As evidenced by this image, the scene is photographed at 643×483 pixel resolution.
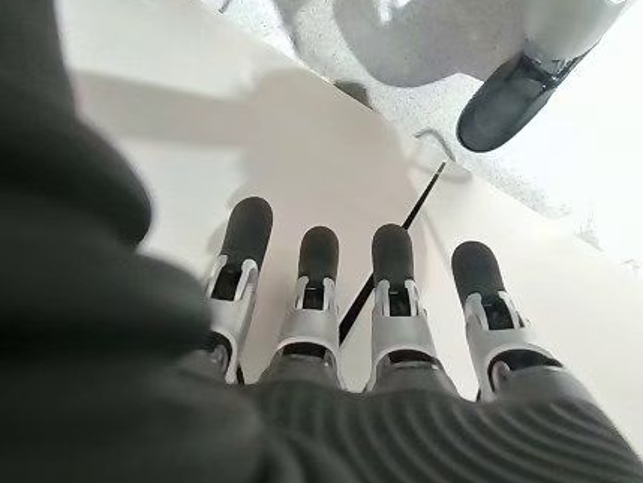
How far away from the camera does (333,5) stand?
544 mm

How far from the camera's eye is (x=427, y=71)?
527 mm

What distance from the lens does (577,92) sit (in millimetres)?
481

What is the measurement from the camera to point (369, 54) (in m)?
0.544

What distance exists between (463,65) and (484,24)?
4.5 cm

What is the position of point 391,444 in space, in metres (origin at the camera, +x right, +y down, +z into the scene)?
(0.010, 0.028, 0.062)

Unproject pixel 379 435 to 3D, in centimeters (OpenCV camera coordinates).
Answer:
(0.8, 2.8, 6.3)

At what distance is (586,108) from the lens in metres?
0.482

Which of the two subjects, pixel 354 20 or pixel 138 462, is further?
pixel 354 20

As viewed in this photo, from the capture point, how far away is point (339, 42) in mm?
553

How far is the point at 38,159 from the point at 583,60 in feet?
1.803

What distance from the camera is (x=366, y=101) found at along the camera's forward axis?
1.825 feet

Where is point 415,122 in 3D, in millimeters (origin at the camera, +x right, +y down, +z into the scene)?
(115, -145, 545)

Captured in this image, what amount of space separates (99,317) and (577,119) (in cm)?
54.8

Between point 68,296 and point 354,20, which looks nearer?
point 68,296

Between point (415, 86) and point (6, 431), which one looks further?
point (415, 86)

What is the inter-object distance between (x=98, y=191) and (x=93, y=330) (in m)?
0.019

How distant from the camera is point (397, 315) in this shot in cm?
10.9

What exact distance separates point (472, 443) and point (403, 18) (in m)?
0.546

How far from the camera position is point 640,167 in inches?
18.80

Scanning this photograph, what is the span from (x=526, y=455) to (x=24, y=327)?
0.214ft
